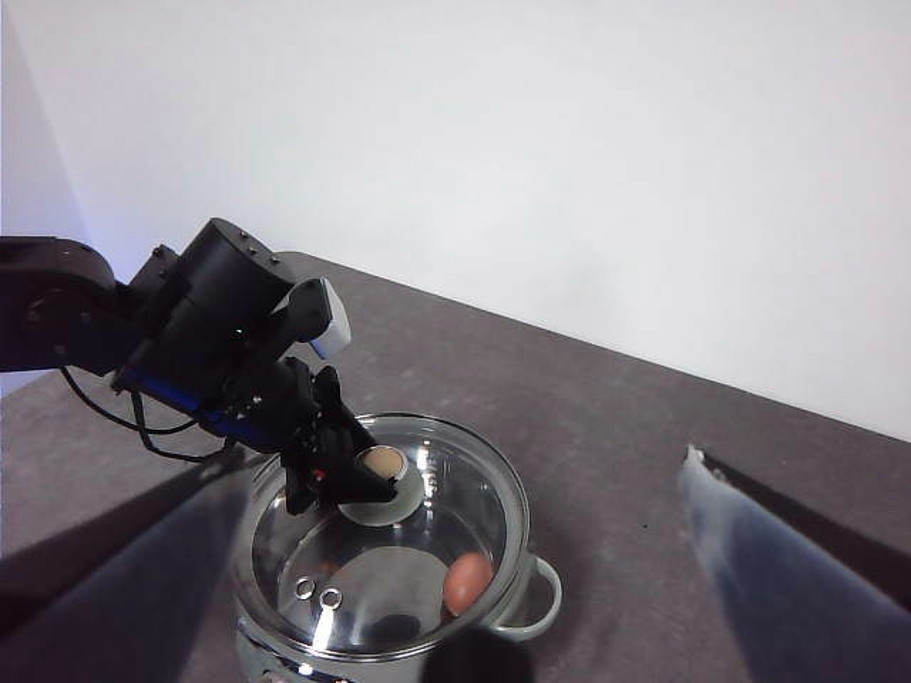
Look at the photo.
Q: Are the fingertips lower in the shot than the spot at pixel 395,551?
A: no
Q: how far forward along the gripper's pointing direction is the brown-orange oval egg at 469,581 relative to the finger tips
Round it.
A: 31 cm
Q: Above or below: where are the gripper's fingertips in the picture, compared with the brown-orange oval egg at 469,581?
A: above
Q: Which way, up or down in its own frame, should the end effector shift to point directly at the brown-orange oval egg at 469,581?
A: down
